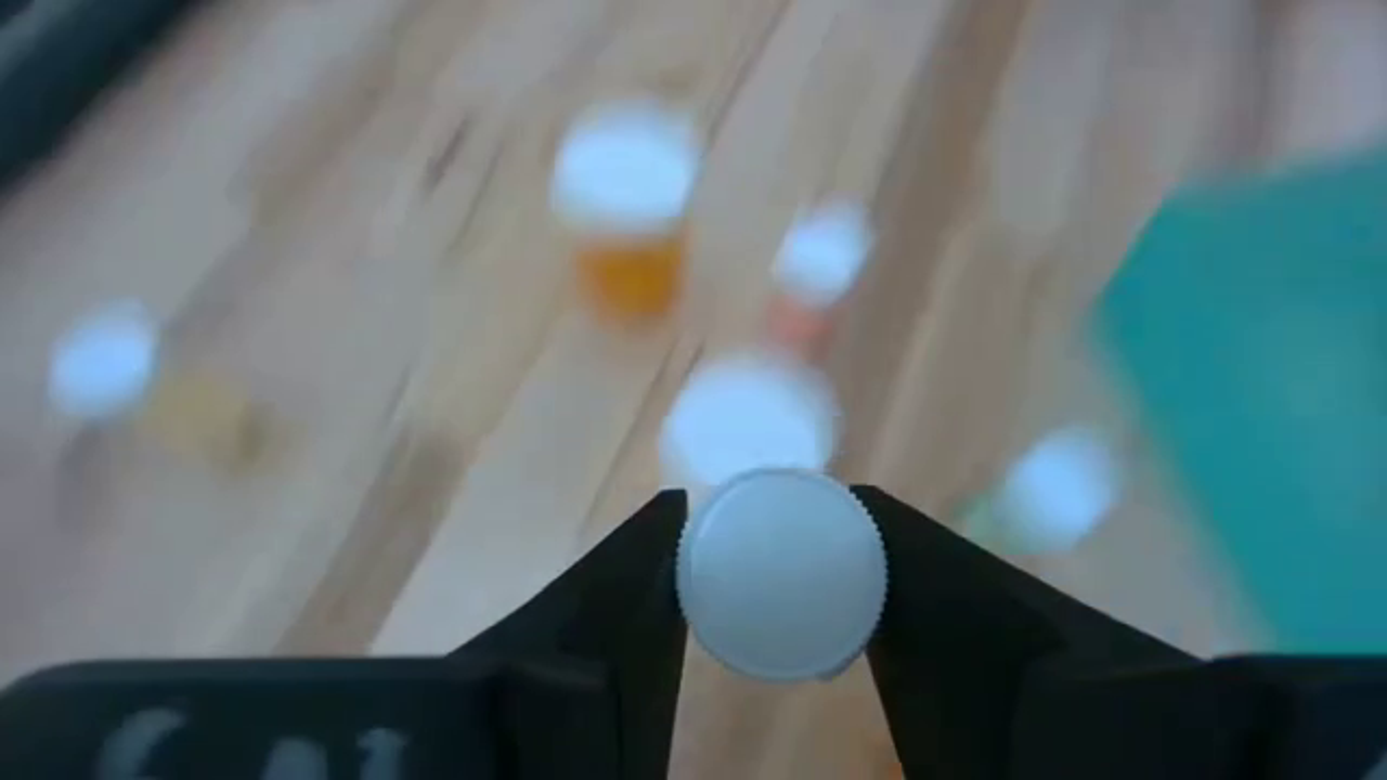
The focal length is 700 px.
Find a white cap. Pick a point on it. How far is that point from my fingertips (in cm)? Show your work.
Where the fingertips would meet: at (765, 519), depth ~ 11.0 cm
White cap: at (783, 553), depth ~ 9.1 cm
Forward = object depth - fingertip depth = 9.1 - 11.0 = -1.9 cm
Right of the fingertips ~ 0.1 cm
Down from the fingertips ~ 0.1 cm
Straight-line distance = sqrt(forward**2 + right**2 + down**2) = sqrt((-1.9)**2 + 0.1**2 + 0.1**2) = 1.9 cm
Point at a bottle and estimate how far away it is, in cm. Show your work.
Position in the image: (629, 161)
Opposite edges: (551, 196), (686, 219)
Size in pixels = sqrt((686 - 551)**2 + (219 - 196)**2) = 137 px
Physical size ~ 4.4 cm
Distance from the camera = focal length * physical size / size in pixels = 700 * 4.4 / 137 = 22.5 cm
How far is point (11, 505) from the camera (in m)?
0.24
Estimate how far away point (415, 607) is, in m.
0.24
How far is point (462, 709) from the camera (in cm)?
3.6
